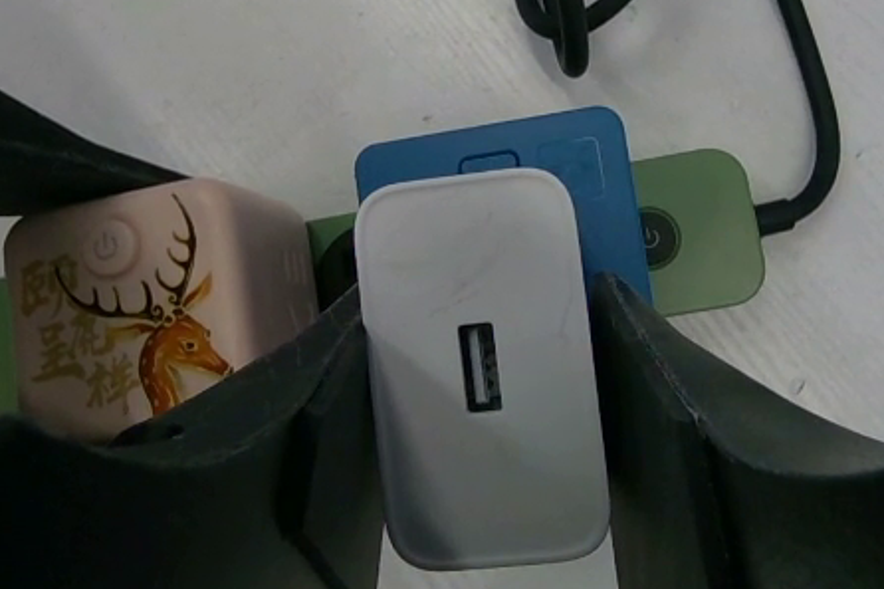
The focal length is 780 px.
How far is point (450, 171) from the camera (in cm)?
17.0
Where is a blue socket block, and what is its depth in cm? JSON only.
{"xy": [595, 155], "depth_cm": 16.8}
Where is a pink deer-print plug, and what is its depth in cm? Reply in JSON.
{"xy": [121, 304], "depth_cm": 17.3}
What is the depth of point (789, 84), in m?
0.250
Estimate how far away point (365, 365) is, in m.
0.112
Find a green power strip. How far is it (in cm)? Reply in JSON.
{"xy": [696, 235], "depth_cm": 22.3}
